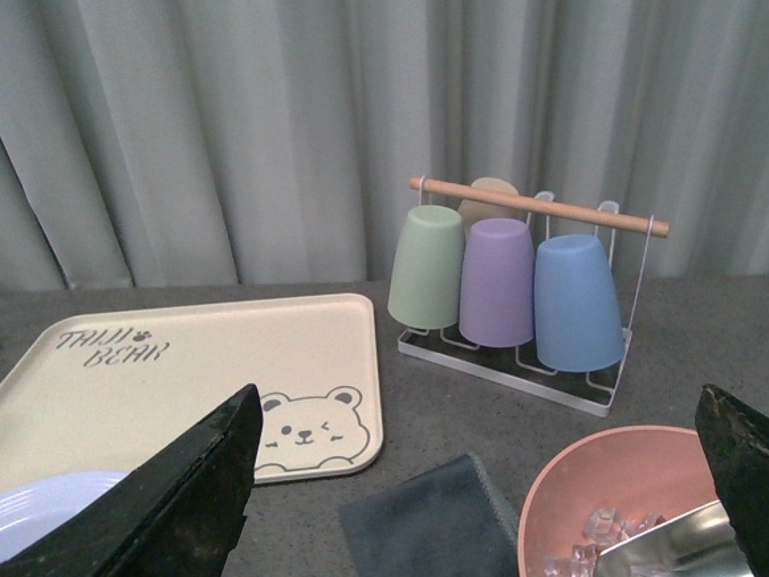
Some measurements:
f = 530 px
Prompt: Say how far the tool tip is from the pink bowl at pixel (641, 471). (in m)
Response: 0.324 metres

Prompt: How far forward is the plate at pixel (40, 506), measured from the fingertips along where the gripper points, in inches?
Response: 6.9 inches

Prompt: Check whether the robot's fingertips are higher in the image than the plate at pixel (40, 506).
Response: Yes

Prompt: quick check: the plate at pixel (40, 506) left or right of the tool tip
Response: Left

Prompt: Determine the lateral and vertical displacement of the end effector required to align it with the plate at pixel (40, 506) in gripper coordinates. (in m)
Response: 0.294 metres left / 0.270 metres down

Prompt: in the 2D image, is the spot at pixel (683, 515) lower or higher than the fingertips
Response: Lower

